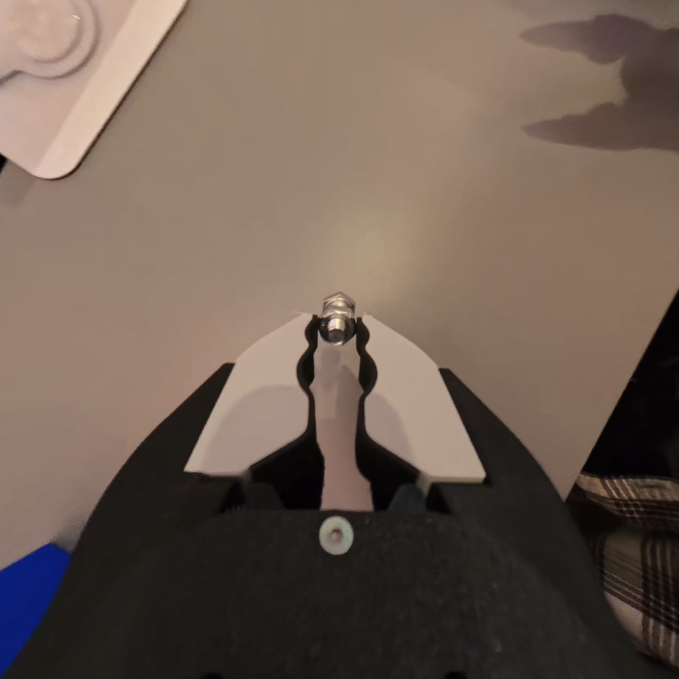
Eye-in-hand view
Between the spot at pixel [400, 370] and the spot at pixel [80, 199], the one that comes first in depth is the spot at pixel [400, 370].
In the comparison between the shiny steel bolt at pixel [335, 330] and the spot at pixel [100, 385], the closer to the camera is the shiny steel bolt at pixel [335, 330].
From the lens, the grey table at pixel [330, 165] is about 25.4 centimetres away.
Of the hex nut at pixel [342, 301] and the spot at pixel [495, 188], the one with the larger depth is the spot at pixel [495, 188].
Straight-line distance, the spot at pixel [400, 370] to the spot at pixel [95, 237]: 30.7 centimetres.
The grey table at pixel [330, 165] and the shiny steel bolt at pixel [335, 330] are 19.9 centimetres apart.
